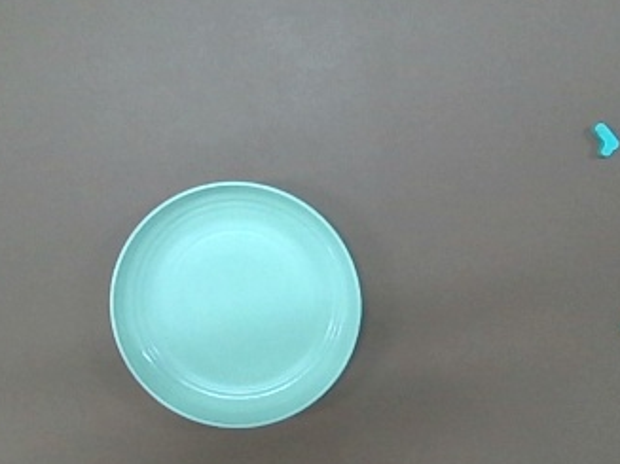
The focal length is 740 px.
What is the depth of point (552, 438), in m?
0.622
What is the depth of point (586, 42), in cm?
57.1
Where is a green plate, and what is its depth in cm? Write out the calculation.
Pixel: (234, 286)
Opposite edges: (147, 216), (323, 391)
Size in the image = √((323 - 147)² + (391 - 216)²) = 248 px
Physical size ≈ 19.7 cm
Depth = focal length × physical size / size in the image = 740 × 19.7 / 248 = 58.8 cm
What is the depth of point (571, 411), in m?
0.618
